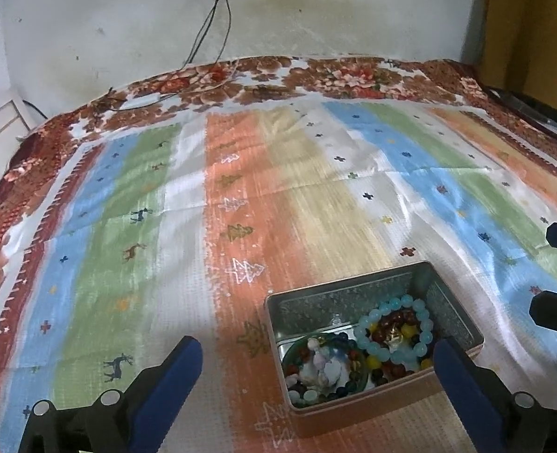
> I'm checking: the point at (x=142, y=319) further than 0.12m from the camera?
yes
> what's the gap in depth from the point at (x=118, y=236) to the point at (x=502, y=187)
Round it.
0.07m
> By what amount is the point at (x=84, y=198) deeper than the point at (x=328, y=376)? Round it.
0.26m
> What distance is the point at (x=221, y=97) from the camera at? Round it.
0.81m
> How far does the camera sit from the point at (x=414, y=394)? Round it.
0.16m
